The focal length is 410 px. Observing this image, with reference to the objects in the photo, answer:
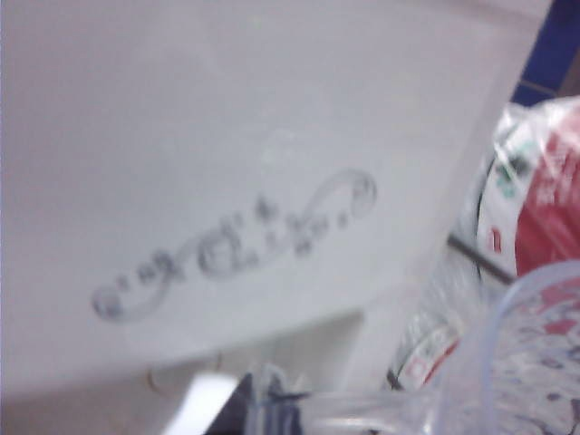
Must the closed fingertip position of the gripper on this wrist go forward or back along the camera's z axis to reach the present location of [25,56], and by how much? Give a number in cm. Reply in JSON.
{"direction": "back", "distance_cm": 2.2}

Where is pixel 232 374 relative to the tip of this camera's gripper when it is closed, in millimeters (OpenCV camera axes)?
(-15, 19, 57)

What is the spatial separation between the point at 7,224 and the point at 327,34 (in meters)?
0.081

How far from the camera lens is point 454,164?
0.141 metres

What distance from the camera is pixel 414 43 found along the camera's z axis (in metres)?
0.107

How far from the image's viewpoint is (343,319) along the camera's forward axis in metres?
0.171

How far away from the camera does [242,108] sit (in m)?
0.095

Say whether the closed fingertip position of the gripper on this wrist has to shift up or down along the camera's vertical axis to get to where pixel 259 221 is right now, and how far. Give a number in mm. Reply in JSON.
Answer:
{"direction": "up", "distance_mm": 37}

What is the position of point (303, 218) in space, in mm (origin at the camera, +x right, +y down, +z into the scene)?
(2, 0, 121)

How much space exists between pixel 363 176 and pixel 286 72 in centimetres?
4.2

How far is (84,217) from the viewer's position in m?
0.092

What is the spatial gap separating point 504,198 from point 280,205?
1.048ft

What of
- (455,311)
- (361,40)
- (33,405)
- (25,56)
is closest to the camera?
(25,56)

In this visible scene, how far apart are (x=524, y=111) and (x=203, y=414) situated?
1.377 feet

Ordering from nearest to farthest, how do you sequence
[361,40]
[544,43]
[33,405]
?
[361,40]
[33,405]
[544,43]

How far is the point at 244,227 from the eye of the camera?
0.113 m

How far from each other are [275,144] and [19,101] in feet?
0.175

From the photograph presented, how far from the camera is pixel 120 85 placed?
82 millimetres

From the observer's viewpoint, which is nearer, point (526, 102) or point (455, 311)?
point (455, 311)

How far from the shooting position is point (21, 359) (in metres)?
0.104

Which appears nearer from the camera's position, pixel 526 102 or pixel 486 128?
pixel 486 128

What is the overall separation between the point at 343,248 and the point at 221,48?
0.244ft

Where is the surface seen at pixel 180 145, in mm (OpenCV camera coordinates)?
(-26, -17, 93)

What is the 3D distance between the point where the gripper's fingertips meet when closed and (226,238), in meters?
0.038

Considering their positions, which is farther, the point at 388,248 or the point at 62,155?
the point at 388,248

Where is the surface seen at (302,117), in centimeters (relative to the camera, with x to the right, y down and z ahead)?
(0.1, -2.5, 10.3)

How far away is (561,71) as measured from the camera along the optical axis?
4.376ft
